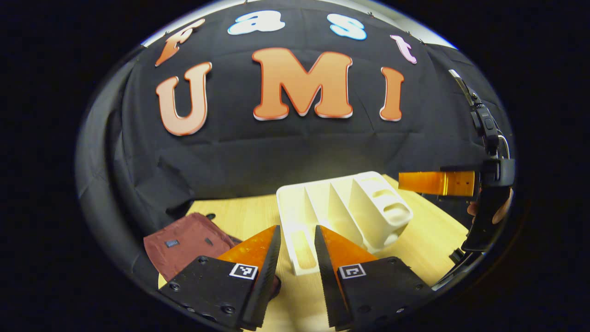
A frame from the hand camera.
**Question:** Who's farther from the camera here, point (x=220, y=196) or point (x=241, y=151)?
**Answer:** That would be point (x=220, y=196).

**Question:** Camera distance of point (x=264, y=181)? Use millimetres.
**Answer:** That's 641 mm.

**Question:** Say the depth of point (x=308, y=178). Use millimetres.
**Answer:** The camera is 675 mm from point (x=308, y=178).

**Question:** Depth of point (x=219, y=90) from the viewer? Use millimetres.
**Answer:** The depth is 376 mm.

**Question:** At what distance from the camera does point (x=332, y=195) appear? Use millimetres.
**Answer:** About 457 mm from the camera.

**Question:** Estimate how far from the lens point (x=187, y=141) is. Use millimetres.
**Answer:** Its depth is about 462 mm.

**Question:** I need the actual distance from point (x=241, y=151) to point (x=332, y=195), not the on-screen one. Use millimetres.
**Answer:** Approximately 372 mm.

